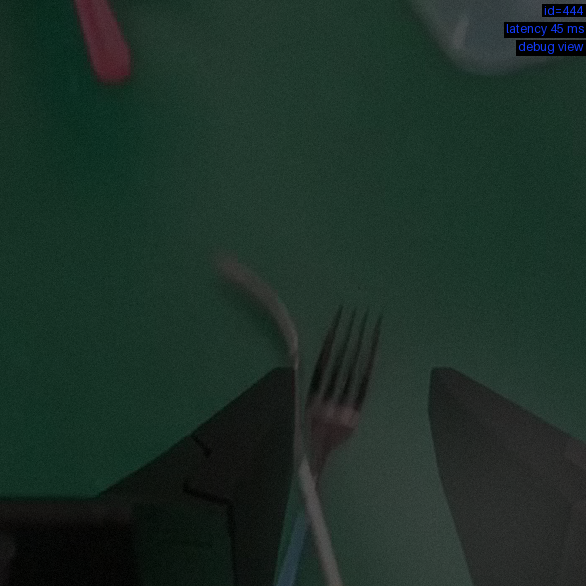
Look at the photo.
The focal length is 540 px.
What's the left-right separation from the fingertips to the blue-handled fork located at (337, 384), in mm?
1 mm left
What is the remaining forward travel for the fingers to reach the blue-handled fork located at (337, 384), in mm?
102 mm
